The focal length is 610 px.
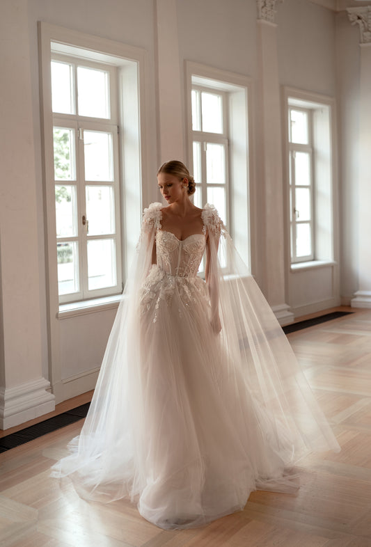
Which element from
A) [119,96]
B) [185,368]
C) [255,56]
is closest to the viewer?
[185,368]

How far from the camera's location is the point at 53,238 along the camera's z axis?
4426mm

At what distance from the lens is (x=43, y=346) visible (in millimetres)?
4418

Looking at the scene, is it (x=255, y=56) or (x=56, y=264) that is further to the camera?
(x=255, y=56)

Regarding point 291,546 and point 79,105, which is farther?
point 79,105

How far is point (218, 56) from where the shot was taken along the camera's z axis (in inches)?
243

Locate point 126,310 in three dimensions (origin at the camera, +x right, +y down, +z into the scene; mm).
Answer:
(-314, 197, 3250)

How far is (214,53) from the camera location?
20.1ft

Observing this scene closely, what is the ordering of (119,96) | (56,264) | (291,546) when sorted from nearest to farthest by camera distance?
(291,546), (56,264), (119,96)

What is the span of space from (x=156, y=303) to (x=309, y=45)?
5942mm

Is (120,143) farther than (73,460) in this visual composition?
Yes

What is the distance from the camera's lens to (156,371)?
297 centimetres

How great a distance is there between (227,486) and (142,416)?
1.70 feet

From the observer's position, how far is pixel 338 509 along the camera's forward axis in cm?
276

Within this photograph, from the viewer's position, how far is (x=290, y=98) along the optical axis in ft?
24.4

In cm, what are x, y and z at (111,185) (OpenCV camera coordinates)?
(-63, -75, 525)

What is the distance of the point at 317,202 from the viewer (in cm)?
855

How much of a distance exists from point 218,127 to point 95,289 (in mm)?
2541

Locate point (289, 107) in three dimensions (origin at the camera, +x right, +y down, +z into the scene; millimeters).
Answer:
(1338, -2127, 7852)

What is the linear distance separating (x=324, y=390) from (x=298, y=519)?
207 cm

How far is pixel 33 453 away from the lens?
3.56m

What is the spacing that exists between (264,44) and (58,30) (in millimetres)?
3128

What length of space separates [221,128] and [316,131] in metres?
2.32
